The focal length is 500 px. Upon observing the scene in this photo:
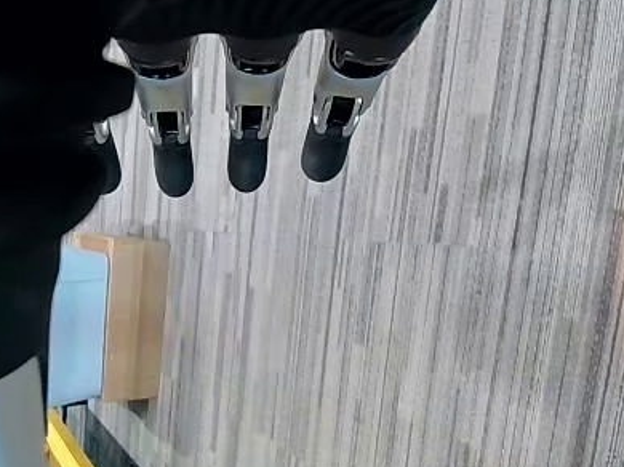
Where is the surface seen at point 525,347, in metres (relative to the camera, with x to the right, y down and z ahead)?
(0.242, 0.134, 0.632)

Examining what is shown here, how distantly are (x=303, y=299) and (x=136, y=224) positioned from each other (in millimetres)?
686

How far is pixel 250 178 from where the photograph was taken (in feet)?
0.606

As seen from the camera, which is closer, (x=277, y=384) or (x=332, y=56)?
(x=332, y=56)

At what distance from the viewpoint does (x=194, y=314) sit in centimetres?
114.5

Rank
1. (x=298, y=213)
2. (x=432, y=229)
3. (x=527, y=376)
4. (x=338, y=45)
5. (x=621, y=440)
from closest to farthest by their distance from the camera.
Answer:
(x=338, y=45) → (x=621, y=440) → (x=527, y=376) → (x=432, y=229) → (x=298, y=213)

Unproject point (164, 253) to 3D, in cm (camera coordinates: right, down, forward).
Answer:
(-37.3, 4.9, 123.4)

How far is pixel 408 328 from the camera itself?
0.738 m

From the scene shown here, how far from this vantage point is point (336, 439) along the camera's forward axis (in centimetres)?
83.2

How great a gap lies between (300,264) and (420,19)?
2.625 ft

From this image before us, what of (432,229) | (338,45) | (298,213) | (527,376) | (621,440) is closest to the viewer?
(338,45)

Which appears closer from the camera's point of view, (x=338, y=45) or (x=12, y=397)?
(x=12, y=397)

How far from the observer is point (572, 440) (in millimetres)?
596

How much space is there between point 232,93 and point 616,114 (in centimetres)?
54.1

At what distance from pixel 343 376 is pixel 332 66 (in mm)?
743

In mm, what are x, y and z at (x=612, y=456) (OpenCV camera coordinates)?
(304, 232, 570)

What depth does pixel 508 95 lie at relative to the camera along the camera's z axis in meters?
0.654

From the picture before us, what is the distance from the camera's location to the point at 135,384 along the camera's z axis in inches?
47.08

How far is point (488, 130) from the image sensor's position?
667mm

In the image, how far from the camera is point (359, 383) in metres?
0.799

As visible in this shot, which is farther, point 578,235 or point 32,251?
point 578,235

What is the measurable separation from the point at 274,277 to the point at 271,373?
18.4 cm

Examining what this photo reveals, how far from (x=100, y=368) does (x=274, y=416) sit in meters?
0.488
